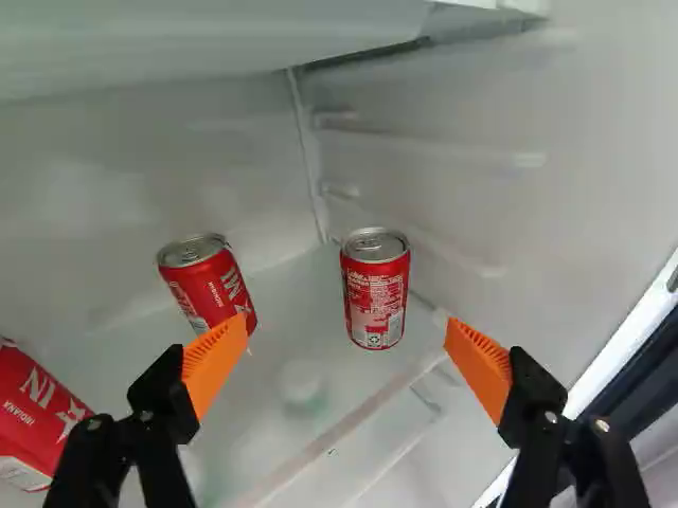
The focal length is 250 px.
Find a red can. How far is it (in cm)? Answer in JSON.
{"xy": [375, 254], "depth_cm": 18.9}
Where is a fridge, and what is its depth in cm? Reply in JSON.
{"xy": [498, 131], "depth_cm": 16.3}
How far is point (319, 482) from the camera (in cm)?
29.8
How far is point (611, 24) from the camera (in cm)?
10.6
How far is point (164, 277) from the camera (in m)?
0.204
